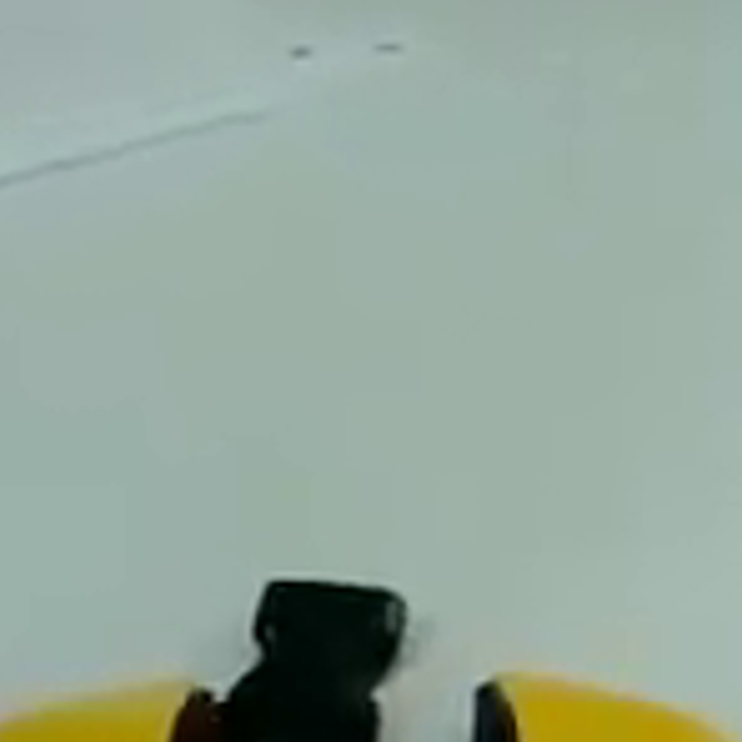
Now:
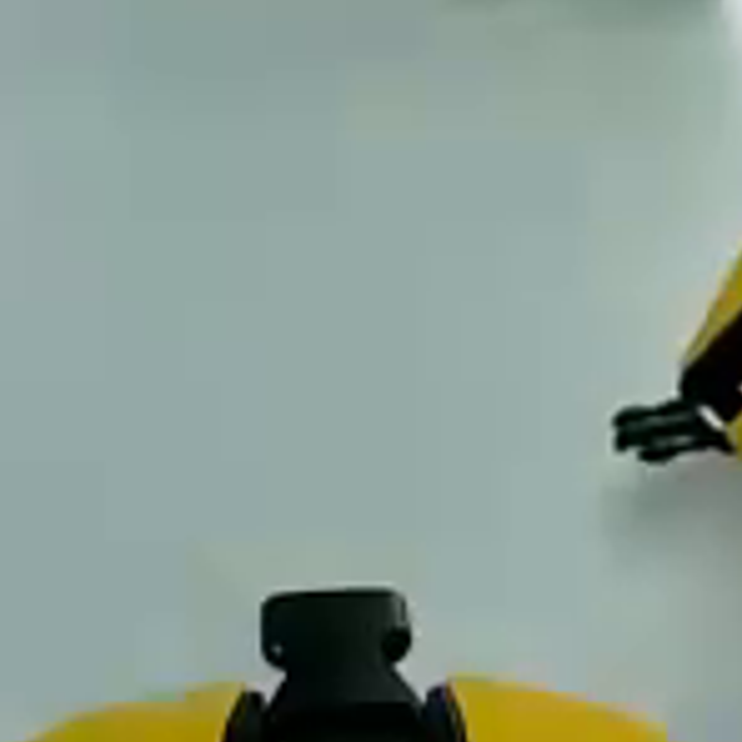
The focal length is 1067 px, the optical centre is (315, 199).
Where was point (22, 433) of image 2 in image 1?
[500, 495]
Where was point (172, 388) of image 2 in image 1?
[698, 433]
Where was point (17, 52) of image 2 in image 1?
out of view
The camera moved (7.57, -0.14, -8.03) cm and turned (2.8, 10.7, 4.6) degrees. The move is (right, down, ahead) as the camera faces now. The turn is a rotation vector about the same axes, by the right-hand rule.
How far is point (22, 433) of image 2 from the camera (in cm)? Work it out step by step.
Match in image 1: (500, 495)
Lens distortion: too large to triangulate
Depth by eye ≈ 25.3 cm
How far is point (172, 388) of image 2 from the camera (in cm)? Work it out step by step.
Match in image 1: (698, 433)
Lens distortion: too large to triangulate
Depth by eye ≈ 27.1 cm
